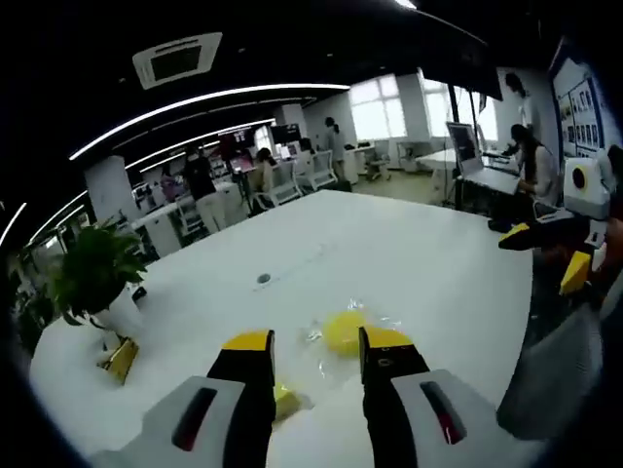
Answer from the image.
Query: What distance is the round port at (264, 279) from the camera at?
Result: 55 cm.
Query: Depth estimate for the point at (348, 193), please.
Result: 114 cm.
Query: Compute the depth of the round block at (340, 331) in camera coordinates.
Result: 31 cm.
